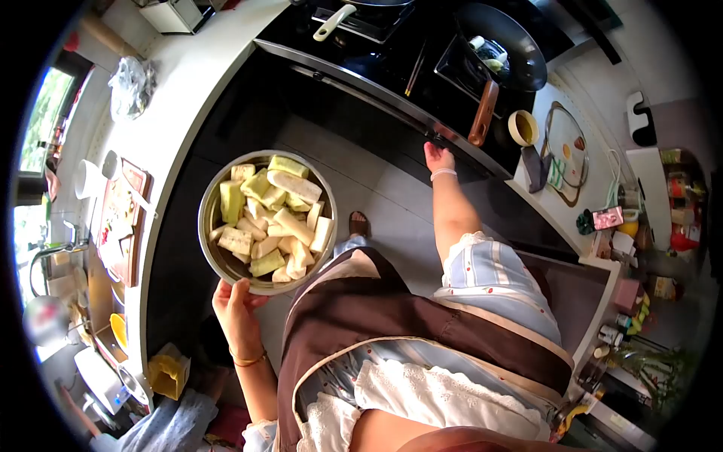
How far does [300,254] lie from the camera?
0.352 meters

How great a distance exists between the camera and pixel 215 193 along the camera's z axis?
0.325 meters

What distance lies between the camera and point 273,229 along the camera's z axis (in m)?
0.360

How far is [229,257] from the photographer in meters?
0.360

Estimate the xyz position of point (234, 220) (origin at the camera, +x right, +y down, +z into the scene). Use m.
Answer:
(-0.230, -0.006, 0.347)

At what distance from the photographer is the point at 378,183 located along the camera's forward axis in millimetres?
1284

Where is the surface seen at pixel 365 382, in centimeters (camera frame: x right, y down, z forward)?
(-0.5, 16.4, 20.1)

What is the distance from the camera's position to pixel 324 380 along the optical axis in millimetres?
223

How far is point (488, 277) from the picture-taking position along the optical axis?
0.758 feet

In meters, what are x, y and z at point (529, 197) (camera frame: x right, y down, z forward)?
(0.513, -0.085, 0.619)

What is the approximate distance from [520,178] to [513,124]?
0.169m

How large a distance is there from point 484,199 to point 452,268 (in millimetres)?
1319

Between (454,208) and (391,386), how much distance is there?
0.311 metres

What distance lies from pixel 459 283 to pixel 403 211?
3.484 ft

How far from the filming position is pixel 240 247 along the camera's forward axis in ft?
1.047

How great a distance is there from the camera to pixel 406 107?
2.042 feet
